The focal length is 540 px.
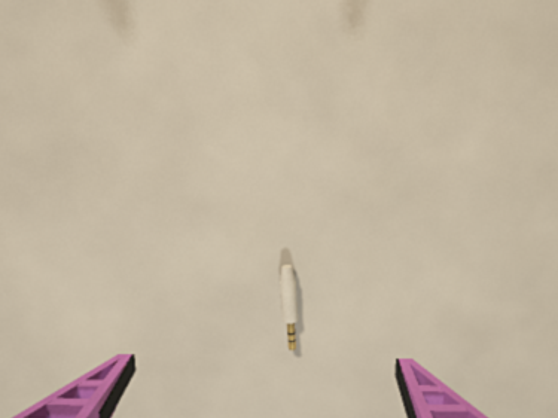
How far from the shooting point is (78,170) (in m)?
0.228

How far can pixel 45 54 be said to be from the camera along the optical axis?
218mm

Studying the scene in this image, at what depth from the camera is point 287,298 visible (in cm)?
23.0

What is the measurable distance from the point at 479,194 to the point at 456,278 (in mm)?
39

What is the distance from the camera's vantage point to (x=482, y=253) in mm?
231

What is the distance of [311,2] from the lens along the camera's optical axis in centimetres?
21.1

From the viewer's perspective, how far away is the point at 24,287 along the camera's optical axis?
0.785ft

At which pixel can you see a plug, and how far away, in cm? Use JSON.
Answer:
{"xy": [289, 304], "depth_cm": 23.1}

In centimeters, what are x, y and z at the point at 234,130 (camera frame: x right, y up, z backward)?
(-1.8, 3.2, -22.2)

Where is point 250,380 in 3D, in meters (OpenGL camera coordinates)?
(-0.013, -0.079, -0.246)

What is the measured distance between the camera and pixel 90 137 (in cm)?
22.5

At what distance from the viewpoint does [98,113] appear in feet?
0.730
